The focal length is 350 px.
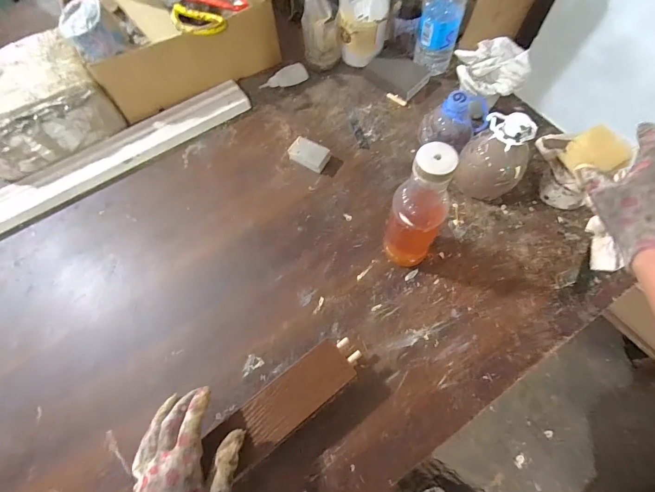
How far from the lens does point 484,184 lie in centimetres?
51.3

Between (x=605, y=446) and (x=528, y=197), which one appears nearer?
(x=528, y=197)

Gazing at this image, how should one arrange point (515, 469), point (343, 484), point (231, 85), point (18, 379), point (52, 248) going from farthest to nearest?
1. point (515, 469)
2. point (231, 85)
3. point (52, 248)
4. point (18, 379)
5. point (343, 484)

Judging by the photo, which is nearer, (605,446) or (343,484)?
(343,484)

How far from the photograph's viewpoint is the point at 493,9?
2.746ft

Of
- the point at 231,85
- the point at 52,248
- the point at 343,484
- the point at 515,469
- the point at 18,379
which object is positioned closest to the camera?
the point at 343,484

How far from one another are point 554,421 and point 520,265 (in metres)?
0.92

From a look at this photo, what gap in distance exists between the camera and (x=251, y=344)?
475 millimetres

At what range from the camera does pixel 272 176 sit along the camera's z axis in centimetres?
57.3

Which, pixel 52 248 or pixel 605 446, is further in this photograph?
pixel 605 446

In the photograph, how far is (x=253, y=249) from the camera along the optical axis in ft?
1.73

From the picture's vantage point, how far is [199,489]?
321 millimetres

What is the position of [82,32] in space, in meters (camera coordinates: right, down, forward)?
(-0.342, -0.298, 0.491)

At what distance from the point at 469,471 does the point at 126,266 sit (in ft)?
3.63

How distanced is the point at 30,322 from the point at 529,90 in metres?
1.24

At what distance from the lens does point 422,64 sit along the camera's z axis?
63.5cm

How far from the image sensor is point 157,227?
0.54m

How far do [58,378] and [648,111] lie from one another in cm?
127.7

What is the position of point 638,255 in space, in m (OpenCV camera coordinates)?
(0.304, 0.009, 0.344)

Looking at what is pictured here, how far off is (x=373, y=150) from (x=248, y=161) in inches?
8.18

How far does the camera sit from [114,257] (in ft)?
1.73

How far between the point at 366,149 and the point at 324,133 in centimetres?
7.8

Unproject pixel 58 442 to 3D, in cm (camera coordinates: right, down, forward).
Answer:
(-32.9, 24.0, 43.1)
